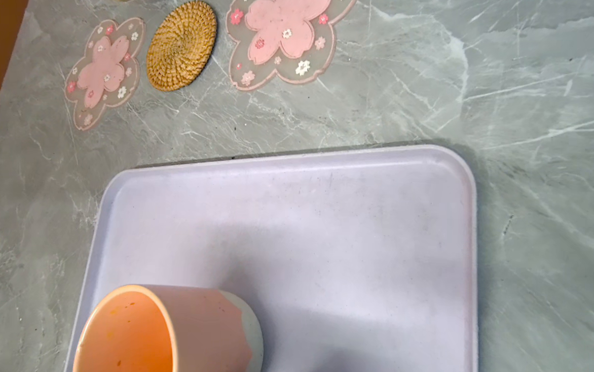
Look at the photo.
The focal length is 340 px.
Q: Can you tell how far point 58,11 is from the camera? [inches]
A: 24 in
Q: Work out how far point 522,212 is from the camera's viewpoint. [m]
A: 0.20 m
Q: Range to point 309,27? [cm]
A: 34 cm
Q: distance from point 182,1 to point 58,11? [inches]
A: 12 in
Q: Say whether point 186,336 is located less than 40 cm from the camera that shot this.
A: yep
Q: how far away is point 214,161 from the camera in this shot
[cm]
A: 35 cm
